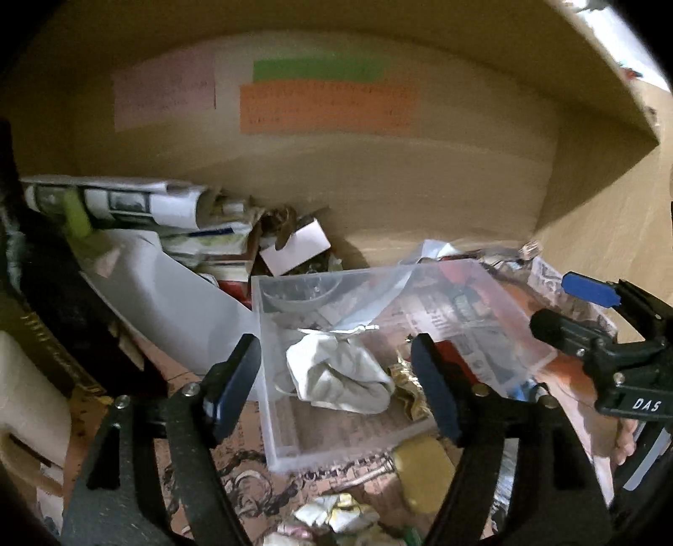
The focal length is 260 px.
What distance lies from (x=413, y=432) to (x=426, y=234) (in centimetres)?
31.3

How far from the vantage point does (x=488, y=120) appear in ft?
0.918

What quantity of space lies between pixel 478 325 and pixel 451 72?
0.337m

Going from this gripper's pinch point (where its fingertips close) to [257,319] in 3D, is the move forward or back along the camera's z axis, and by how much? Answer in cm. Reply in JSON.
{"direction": "forward", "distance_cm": 5.6}

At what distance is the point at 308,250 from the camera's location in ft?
0.908

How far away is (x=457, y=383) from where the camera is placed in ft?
0.246

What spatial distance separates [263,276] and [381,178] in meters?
0.200

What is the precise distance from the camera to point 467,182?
339 mm

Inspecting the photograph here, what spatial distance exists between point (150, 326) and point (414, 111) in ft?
1.219

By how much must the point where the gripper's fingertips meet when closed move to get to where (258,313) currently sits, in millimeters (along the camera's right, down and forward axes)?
(-61, -3, 61)

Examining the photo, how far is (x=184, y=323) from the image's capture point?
0.198 meters

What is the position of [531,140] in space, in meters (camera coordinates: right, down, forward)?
(0.327, -0.221, 0.299)

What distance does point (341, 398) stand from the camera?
170 millimetres

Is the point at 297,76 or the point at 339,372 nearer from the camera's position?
the point at 339,372

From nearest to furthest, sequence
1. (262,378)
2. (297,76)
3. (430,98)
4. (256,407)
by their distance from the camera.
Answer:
(262,378), (256,407), (297,76), (430,98)

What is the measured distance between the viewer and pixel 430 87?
24.8 centimetres

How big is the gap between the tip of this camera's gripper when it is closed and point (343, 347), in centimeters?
5.4

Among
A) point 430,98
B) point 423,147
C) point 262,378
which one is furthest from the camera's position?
point 423,147

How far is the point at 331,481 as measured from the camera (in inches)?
6.02

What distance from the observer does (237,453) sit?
0.540ft

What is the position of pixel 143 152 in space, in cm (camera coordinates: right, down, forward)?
(-24.3, -15.0, 23.0)

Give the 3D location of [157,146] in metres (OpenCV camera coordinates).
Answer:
(-0.219, -0.154, 0.233)

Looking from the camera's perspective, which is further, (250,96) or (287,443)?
(250,96)

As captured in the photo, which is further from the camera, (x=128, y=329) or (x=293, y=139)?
(x=293, y=139)

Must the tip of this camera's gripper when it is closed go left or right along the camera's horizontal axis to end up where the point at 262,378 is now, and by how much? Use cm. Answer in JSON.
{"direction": "left", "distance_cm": 4.6}

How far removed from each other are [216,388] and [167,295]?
0.518 ft

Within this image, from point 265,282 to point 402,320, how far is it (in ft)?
0.556
